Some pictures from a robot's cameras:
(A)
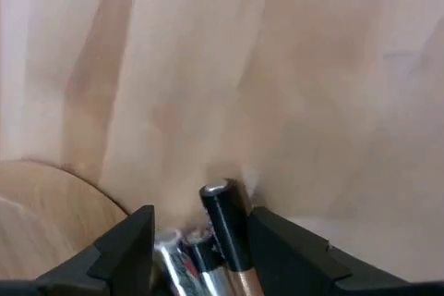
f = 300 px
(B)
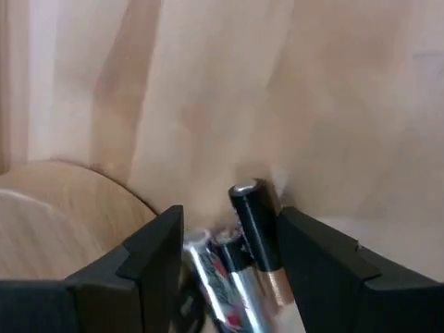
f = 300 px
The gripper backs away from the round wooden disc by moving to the right.
